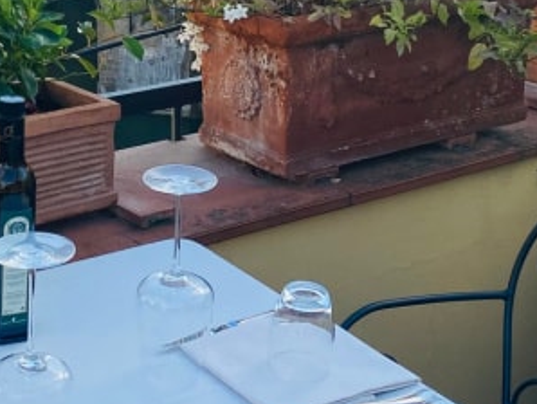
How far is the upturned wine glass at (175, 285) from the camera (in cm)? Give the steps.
Edge pixels: (173, 164), (168, 350)
Real size across the view ~ 22.9 cm
Size in pixels = sqrt((173 - 168)**2 + (350 - 164)**2) = 186 px
Focal length ~ 1280 px
Distance = focal length * real size / size in pixels = 1280 * 22.9 / 186 = 157.6 cm
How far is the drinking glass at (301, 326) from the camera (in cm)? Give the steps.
Edge pixels: (304, 280), (299, 382)
Real size across the view ~ 12.3 cm
Size in pixels = sqrt((304 - 299)**2 + (382 - 280)**2) = 102 px
Distance = focal length * real size / size in pixels = 1280 * 12.3 / 102 = 154.4 cm
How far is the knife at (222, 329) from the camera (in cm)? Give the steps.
Edge pixels: (162, 348), (273, 311)
Real size across the view ~ 14.2 cm
Size in pixels = sqrt((273 - 162)**2 + (348 - 311)**2) = 117 px
Distance = focal length * real size / size in pixels = 1280 * 14.2 / 117 = 155.4 cm
